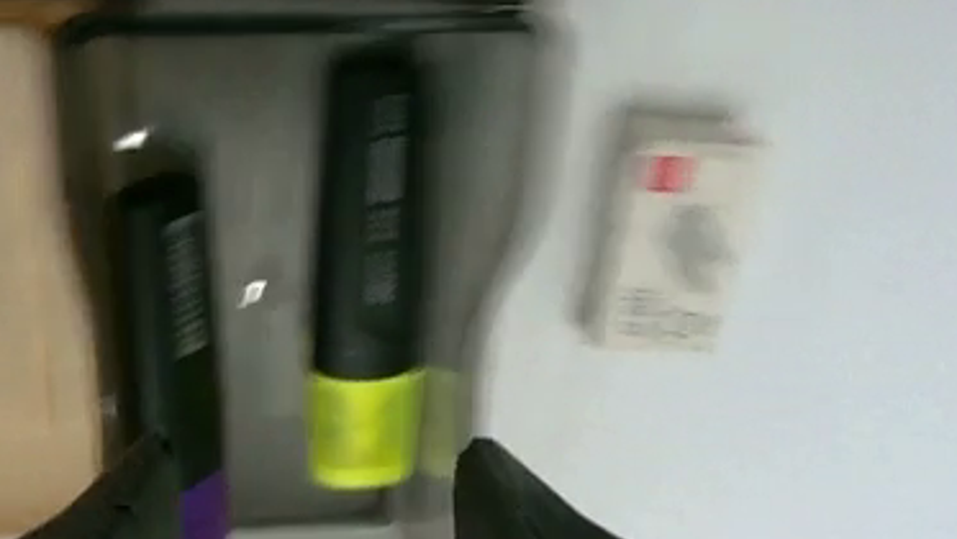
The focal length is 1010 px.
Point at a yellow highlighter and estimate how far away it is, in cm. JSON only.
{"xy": [365, 376], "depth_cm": 24.0}
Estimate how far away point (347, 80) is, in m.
0.21
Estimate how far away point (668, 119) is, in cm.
23.5
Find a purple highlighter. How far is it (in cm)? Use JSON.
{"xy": [160, 229], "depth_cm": 21.4}
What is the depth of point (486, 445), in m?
0.14
